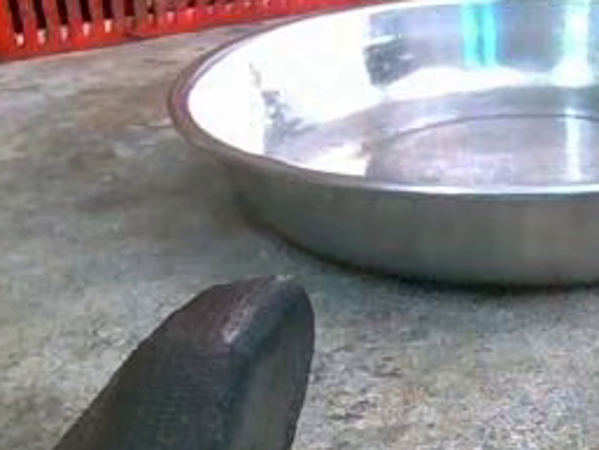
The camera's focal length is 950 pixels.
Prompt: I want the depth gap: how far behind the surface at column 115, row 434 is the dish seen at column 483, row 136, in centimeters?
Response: 19.6 cm

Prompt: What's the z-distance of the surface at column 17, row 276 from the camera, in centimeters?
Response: 21.8 cm

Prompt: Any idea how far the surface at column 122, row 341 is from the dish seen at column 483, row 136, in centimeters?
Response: 12.7 cm

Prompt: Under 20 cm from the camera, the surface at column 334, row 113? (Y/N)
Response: N

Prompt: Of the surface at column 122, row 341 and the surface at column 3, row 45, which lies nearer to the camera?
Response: the surface at column 122, row 341

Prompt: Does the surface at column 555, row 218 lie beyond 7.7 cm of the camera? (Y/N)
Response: Y

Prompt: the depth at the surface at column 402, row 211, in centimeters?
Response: 17.7 cm

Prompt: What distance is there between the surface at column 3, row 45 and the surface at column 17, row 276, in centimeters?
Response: 21.3 cm

